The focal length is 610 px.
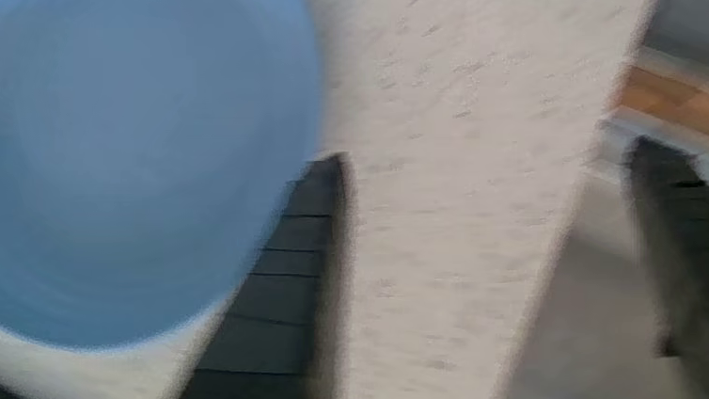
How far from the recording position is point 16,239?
285mm

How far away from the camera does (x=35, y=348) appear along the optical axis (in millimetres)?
303

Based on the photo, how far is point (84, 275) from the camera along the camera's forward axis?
11.04 inches

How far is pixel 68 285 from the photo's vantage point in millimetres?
280

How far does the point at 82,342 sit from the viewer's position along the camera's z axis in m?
0.267

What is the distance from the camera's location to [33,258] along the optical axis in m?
0.284

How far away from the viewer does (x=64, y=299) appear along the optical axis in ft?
0.913

